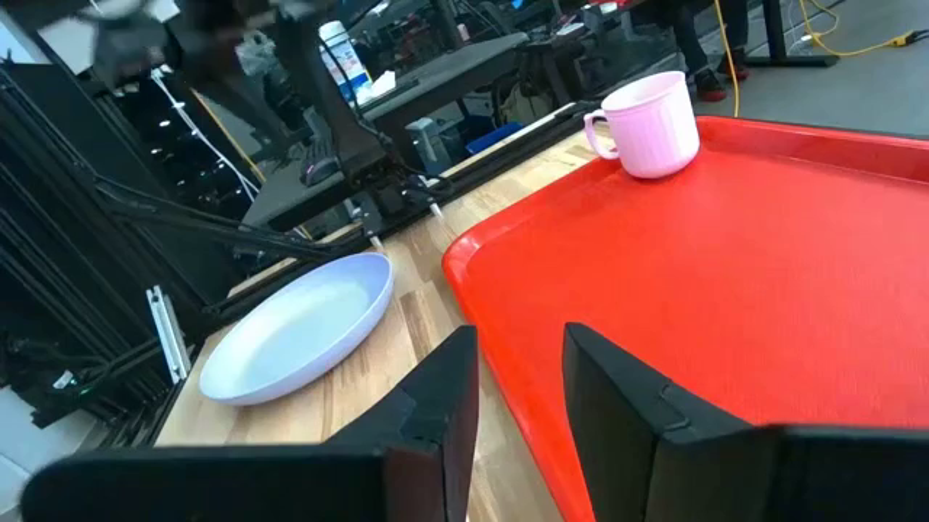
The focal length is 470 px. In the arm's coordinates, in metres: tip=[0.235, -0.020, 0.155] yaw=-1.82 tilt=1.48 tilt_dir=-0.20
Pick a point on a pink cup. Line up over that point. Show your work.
Pink cup: pixel (646, 110)
Spot straight below the gripper: below the image
Gap right in the image ≈ 0.143 m
Gap up in the image ≈ 0.402 m
Image right, in the arm's axes = (cos(yaw), sin(yaw)) = (cos(-1.82), sin(-1.82)) = (-0.247, -0.969)
Image up, in the arm's axes = (-sin(yaw), cos(yaw)) = (0.969, -0.247)
Move = gap right * image right + gap up * image up = 0.143 * (-0.247, -0.969) + 0.402 * (0.969, -0.247) = (0.354, -0.238) m
Goal = tip + move = (0.235, -0.020) + (0.354, -0.238) = (0.589, -0.258) m
Distance to move = sqrt(0.354^2 + (-0.238)^2) = 0.427 m
Lined up to begin with (within 0.02 m)? 0.427 >= 0.02, so no
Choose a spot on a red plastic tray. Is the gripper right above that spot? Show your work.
Red plastic tray: pixel (743, 266)
Spot straight below the gripper: below the image
Gap right in the image ≈ 0.129 m
Gap up in the image ≈ 0.221 m
Image right, in the arm's axes = (cos(yaw), sin(yaw)) = (cos(-1.82), sin(-1.82)) = (-0.247, -0.969)
Image up, in the arm's axes = (-sin(yaw), cos(yaw)) = (0.969, -0.247)
Move = gap right * image right + gap up * image up = 0.129 * (-0.247, -0.969) + 0.221 * (0.969, -0.247) = (0.182, -0.180) m
Goal = tip + move = (0.235, -0.020) + (0.182, -0.180) = (0.417, -0.200) m
Distance to move = sqrt(0.182^2 + (-0.180)^2) = 0.256 m
Lined up (within 0.02 m)? 0.256 >= 0.02, so no
